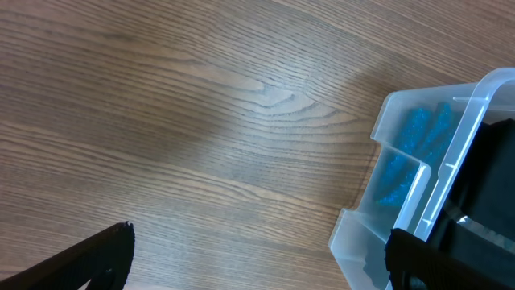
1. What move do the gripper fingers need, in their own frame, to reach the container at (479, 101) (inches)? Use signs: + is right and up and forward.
+6.8, +0.6, +5.0
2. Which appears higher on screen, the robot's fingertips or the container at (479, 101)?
the container at (479, 101)
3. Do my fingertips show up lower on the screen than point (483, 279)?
no
